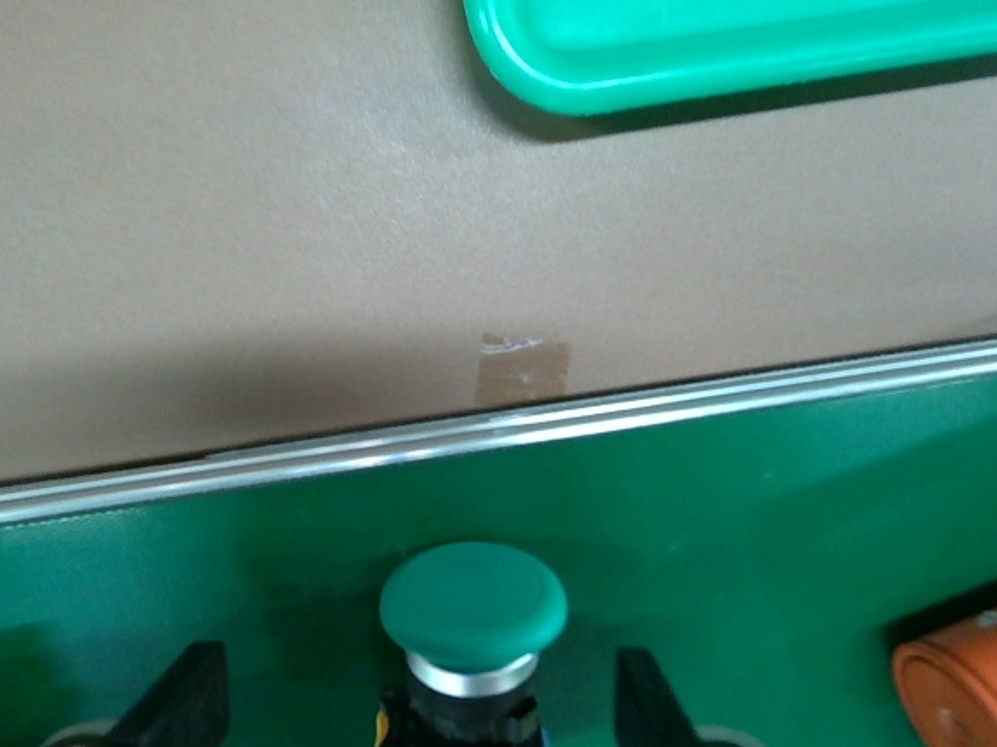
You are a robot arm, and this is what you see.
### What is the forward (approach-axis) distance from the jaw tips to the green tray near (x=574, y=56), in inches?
Estimated 1.8 inches.

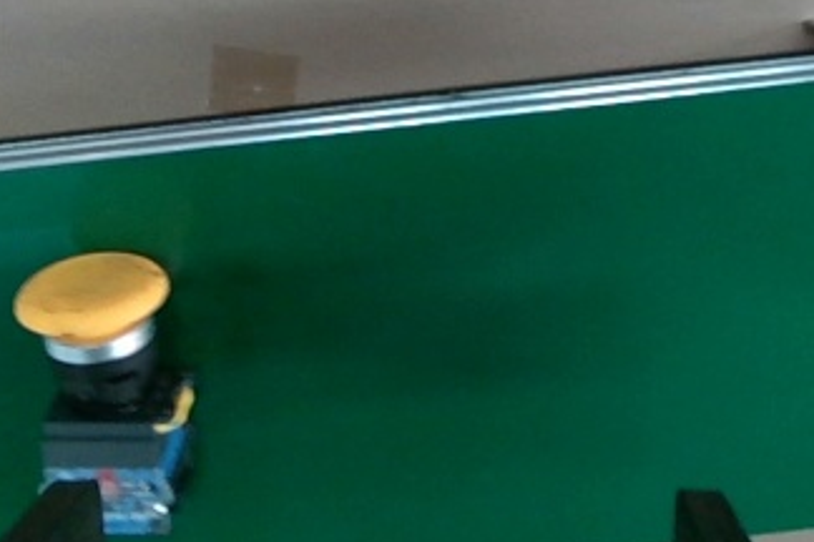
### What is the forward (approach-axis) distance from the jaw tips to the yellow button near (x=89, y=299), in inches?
Estimated 3.9 inches.

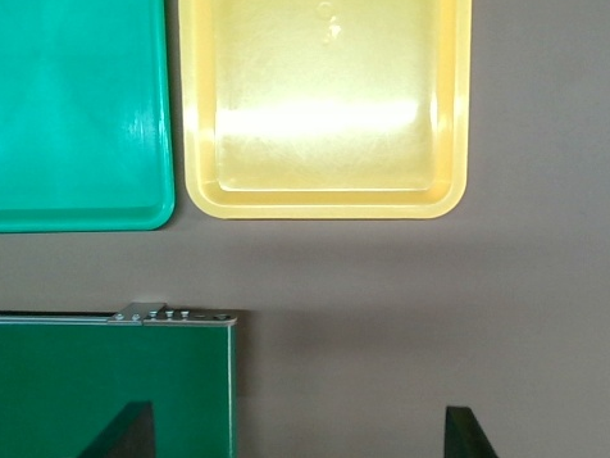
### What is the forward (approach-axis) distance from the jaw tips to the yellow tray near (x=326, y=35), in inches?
Estimated 13.3 inches.

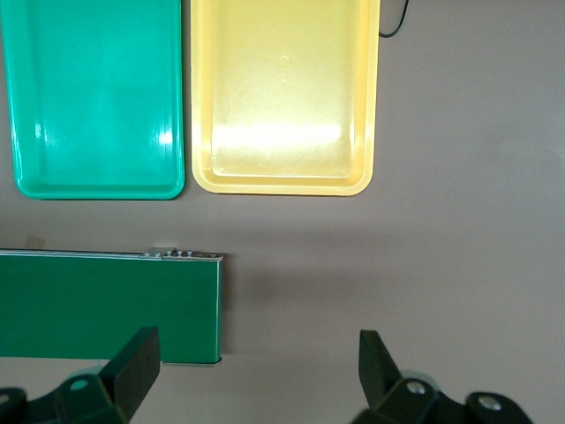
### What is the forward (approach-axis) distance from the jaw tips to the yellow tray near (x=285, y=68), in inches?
Estimated 14.7 inches.

